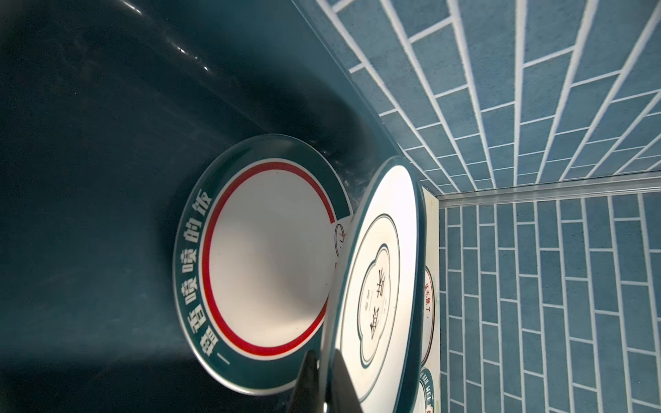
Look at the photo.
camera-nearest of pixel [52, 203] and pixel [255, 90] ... pixel [52, 203]
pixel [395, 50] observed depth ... 0.221 metres
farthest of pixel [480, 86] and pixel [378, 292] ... pixel [480, 86]
